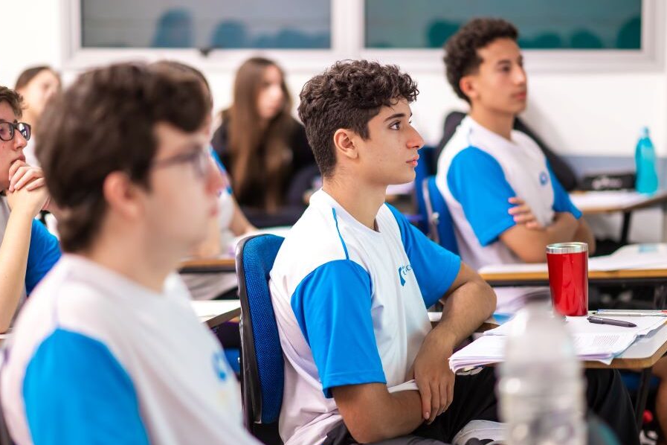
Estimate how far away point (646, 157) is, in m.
4.734
